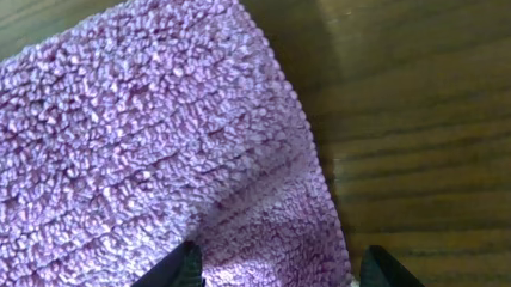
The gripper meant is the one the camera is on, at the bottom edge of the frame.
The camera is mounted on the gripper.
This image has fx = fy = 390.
[request] Is the target, the purple cloth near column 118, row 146, left or right of where the fingers are?
[reply] The purple cloth lies to the gripper's left.
[request] how far do the fingers have to go forward to get to the purple cloth
[reply] The approach-axis offset between the TCP and the purple cloth is 13 millimeters.
[request] Determine the vertical component, in the gripper camera image, of the purple cloth's offset from the gripper's pointing line.
[reply] The up/down offset of the purple cloth from the tool axis, in the tool frame, is 29 millimeters up.
